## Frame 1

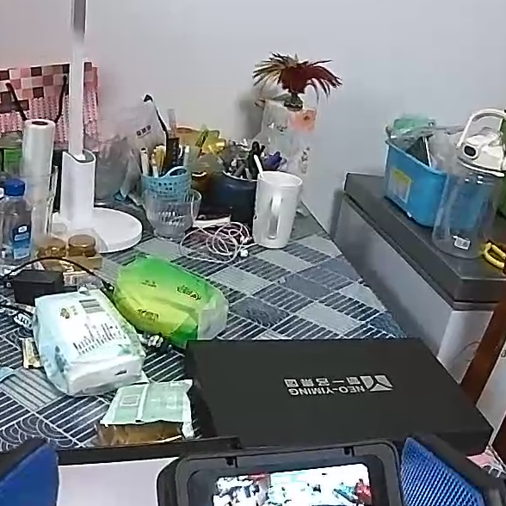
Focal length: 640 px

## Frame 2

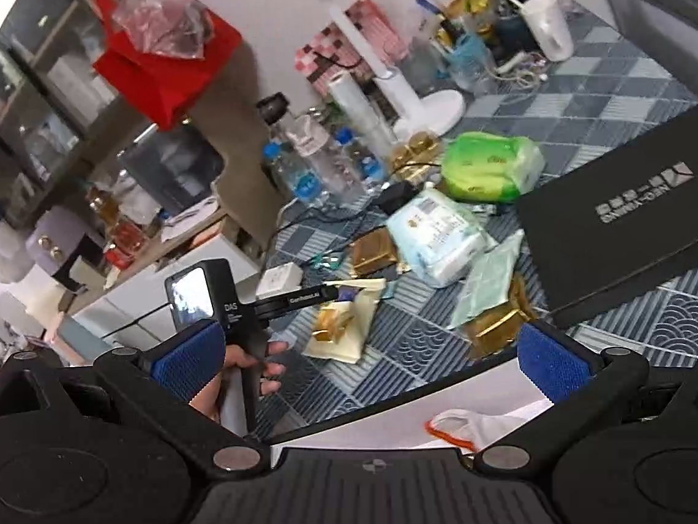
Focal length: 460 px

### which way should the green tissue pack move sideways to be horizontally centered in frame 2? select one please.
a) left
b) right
a)

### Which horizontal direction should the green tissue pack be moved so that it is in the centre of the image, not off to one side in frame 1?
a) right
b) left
a)

